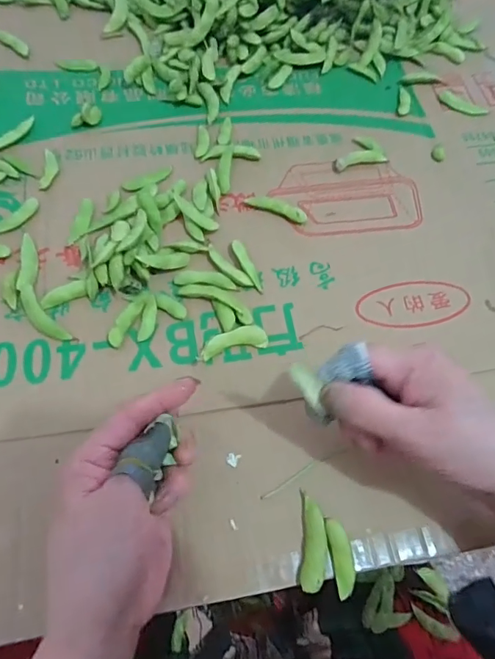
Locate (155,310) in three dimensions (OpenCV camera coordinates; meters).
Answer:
(-0.071, -0.015, 0.348)

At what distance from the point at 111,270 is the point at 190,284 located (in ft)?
0.204

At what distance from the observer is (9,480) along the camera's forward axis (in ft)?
0.962

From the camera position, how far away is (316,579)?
0.897 feet

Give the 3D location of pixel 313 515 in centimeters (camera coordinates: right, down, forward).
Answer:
(4.3, 11.9, 29.0)

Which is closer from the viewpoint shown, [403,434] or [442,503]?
[403,434]

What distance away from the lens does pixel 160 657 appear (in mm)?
424

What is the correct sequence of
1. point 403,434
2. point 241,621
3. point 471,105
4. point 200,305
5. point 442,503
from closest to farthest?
1. point 403,434
2. point 442,503
3. point 200,305
4. point 471,105
5. point 241,621

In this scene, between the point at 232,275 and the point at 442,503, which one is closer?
the point at 442,503

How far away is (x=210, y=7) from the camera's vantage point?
46.8 cm

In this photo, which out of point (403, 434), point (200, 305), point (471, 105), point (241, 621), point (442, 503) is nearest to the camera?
point (403, 434)

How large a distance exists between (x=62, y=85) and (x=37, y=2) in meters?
0.117

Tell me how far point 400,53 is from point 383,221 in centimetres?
22.4

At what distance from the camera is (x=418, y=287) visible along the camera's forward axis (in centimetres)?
38.1

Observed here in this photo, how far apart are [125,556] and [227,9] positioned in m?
0.505

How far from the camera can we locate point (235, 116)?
17.69 inches

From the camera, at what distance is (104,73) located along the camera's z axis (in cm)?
46.0

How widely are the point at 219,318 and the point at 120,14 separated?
36.9 cm

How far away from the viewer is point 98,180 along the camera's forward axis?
403mm

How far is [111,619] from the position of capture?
8.48 inches

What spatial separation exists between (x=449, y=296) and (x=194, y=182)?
0.797ft

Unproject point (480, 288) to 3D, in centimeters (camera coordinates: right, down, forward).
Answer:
(19.6, -3.5, 38.1)

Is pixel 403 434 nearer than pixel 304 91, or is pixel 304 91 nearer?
pixel 403 434
